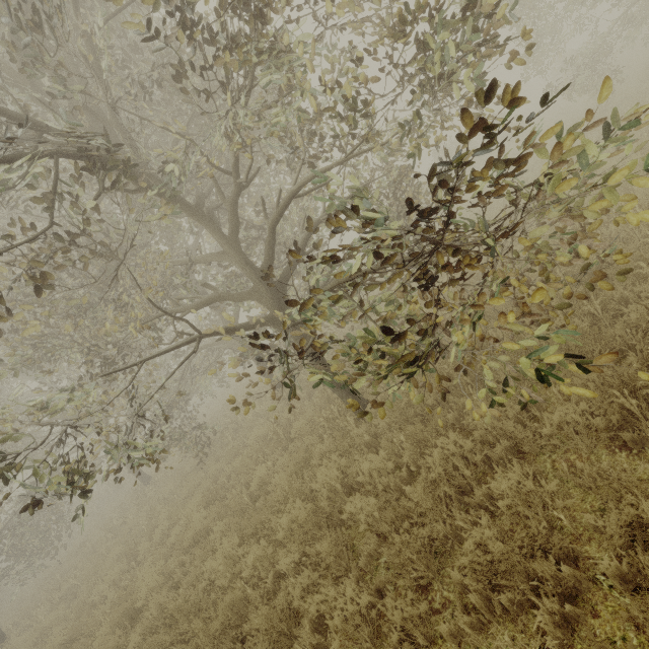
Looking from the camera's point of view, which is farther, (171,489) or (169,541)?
(171,489)

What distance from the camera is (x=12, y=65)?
7.82 m

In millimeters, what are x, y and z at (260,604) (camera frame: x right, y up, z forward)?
(-863, -3757, 4348)

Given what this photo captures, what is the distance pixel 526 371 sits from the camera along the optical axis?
2.46 meters

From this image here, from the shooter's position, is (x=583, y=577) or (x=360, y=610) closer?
(x=583, y=577)

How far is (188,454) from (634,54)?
31.2 meters

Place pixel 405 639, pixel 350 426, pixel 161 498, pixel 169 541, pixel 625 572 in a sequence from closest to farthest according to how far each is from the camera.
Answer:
pixel 625 572 → pixel 405 639 → pixel 350 426 → pixel 169 541 → pixel 161 498

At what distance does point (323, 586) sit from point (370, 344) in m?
3.11

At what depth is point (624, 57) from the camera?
18688mm

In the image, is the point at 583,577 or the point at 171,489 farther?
the point at 171,489

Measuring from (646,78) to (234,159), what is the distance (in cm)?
1596

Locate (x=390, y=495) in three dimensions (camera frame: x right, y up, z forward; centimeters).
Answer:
(94, -241, 457)

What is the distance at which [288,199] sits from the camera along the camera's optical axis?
5.23 m

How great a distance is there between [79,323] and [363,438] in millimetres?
4708

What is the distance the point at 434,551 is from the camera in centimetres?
373

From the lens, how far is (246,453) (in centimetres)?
910

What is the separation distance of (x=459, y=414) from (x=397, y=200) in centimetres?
510

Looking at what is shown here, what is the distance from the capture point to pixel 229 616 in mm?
4422

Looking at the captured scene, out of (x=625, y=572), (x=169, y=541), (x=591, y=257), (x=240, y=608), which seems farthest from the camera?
(x=169, y=541)

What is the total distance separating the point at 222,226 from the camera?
10.5 metres

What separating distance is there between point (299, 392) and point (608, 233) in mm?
8651

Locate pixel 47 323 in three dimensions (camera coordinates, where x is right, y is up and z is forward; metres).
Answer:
(-5.32, 0.01, 6.22)

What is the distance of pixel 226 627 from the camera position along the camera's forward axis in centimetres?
445
